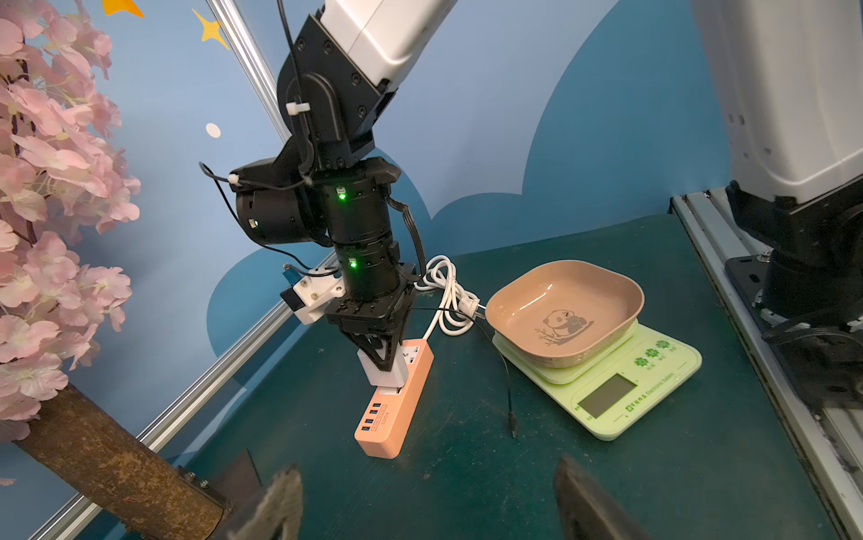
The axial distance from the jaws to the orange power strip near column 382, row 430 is 17 cm.
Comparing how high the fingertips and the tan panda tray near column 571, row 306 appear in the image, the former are lower.
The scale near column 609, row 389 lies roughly 26 cm from the fingertips.
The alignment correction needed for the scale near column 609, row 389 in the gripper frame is 18 cm to the right and 12 cm down.
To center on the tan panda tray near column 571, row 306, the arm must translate right.
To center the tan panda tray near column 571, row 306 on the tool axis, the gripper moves 17 cm to the right and 9 cm down.
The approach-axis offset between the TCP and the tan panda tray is 25 cm.
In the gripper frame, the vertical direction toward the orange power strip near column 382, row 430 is down.
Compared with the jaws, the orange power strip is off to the left.
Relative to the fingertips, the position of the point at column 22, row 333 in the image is higher.
